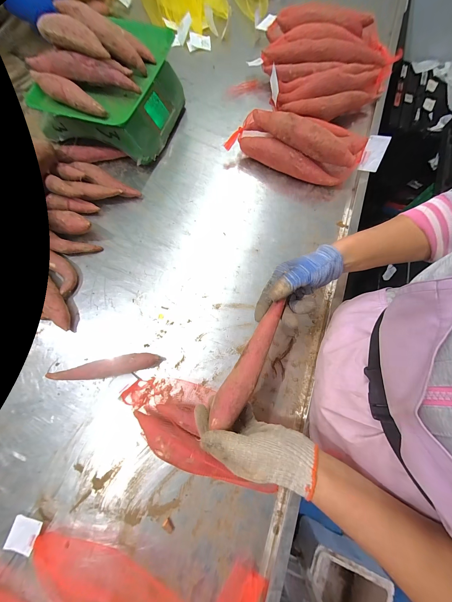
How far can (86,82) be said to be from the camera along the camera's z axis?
412mm

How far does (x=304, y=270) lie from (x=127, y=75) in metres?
0.488

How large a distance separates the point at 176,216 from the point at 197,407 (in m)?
0.385

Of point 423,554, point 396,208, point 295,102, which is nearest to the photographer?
point 423,554

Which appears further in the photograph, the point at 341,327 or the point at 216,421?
the point at 341,327

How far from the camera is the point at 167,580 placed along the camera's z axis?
1.052 feet

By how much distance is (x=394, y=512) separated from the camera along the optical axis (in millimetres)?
212

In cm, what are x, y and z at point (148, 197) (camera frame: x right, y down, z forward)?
(-17.1, -22.7, 49.2)

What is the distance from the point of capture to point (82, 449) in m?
0.366

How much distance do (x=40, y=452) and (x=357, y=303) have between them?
564mm

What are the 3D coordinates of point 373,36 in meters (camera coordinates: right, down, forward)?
(0.370, -0.665, 0.563)

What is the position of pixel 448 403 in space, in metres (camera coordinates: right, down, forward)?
(0.152, 0.070, 0.154)

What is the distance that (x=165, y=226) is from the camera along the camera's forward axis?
0.480 m

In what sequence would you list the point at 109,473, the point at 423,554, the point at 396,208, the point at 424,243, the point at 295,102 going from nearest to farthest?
the point at 423,554 < the point at 424,243 < the point at 109,473 < the point at 295,102 < the point at 396,208

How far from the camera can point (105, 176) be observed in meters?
0.466

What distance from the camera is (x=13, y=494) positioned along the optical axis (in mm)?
347

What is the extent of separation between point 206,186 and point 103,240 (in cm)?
25.4

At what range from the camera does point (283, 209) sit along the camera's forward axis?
0.488m

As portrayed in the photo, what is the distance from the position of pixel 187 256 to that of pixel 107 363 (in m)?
0.246

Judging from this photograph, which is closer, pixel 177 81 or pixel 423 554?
pixel 423 554

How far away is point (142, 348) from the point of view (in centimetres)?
41.6

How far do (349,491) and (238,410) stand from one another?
128 mm

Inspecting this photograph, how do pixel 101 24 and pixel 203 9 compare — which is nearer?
pixel 101 24
